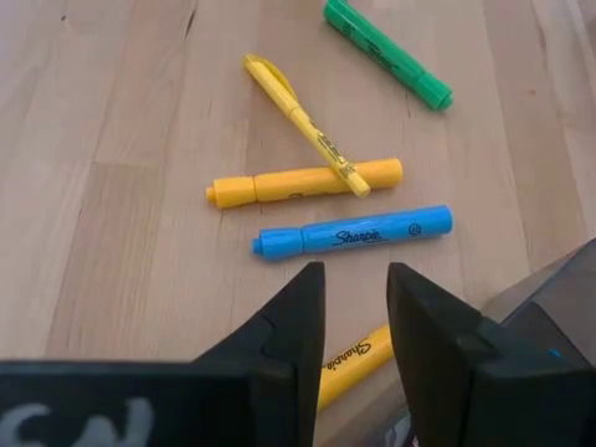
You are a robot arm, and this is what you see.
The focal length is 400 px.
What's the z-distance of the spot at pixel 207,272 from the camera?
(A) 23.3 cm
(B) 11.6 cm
(A) 23.3 cm
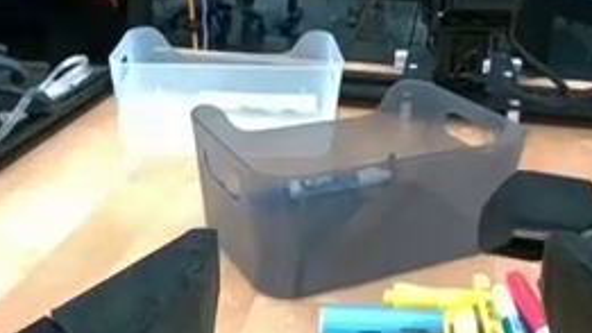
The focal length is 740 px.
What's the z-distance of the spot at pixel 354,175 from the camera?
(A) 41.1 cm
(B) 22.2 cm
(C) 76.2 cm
(A) 41.1 cm
